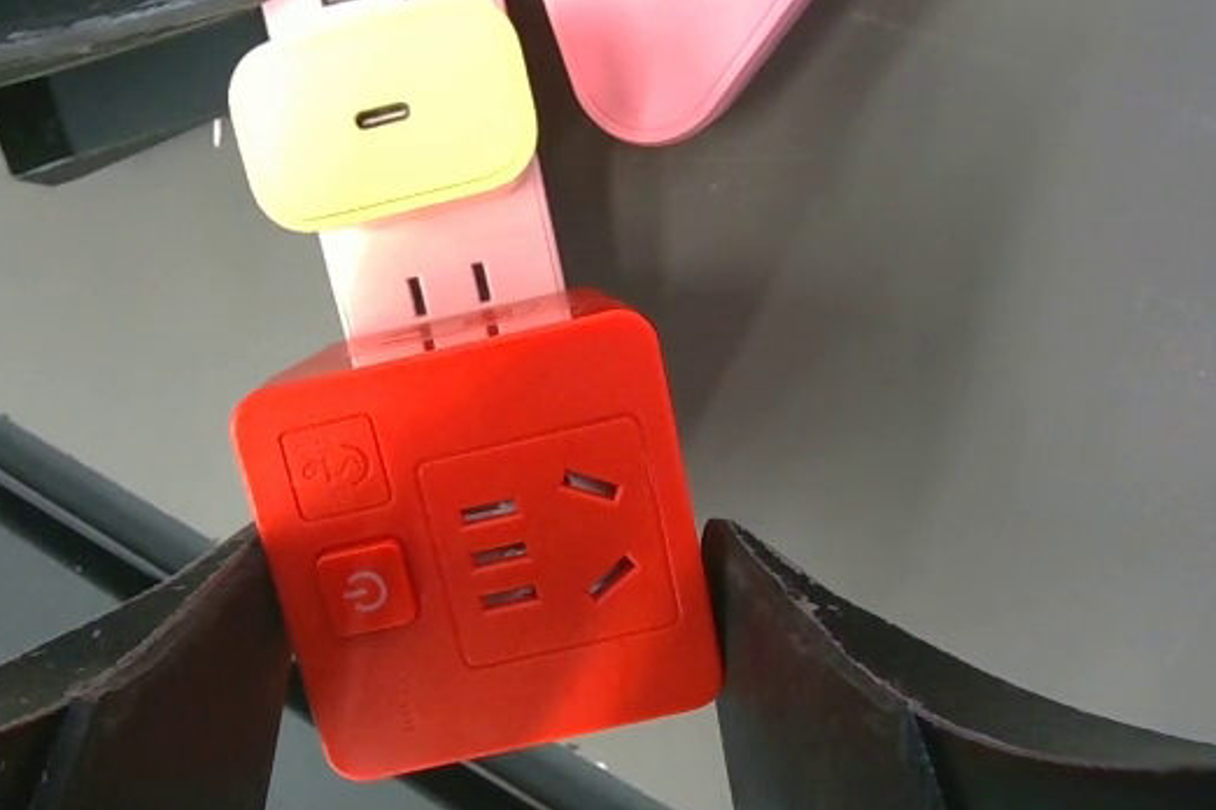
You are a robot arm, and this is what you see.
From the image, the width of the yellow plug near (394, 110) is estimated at 0.028 m.
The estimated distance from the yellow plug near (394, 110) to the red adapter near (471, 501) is 0.060 m.
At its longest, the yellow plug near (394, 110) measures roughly 0.044 m.
